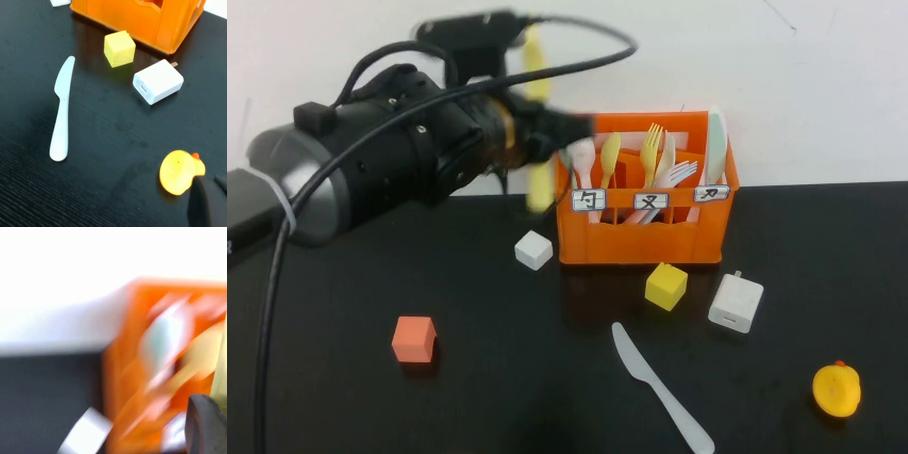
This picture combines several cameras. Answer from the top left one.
- Give me the depth of the grey knife near 62,111.
- 40 cm or so.
- Is it the surface at 176,197 or the surface at 91,72 that's closer to the camera?
- The surface at 176,197.
- So how far away from us is the surface at 10,144 in this picture?
- The camera is 37 cm from the surface at 10,144.
- the depth at the surface at 206,28?
- It's roughly 52 cm from the lens.
- Which of the two, the surface at 32,22 or the surface at 197,159, is further from the camera?
- The surface at 32,22 is the more distant one.
- What's the straight distance from the surface at 17,136 over to the grey knife near 62,111?
- Around 7 cm, point to point.
- Give an estimate of the distance between the surface at 91,72 and the surface at 176,197.
- Roughly 22 cm.
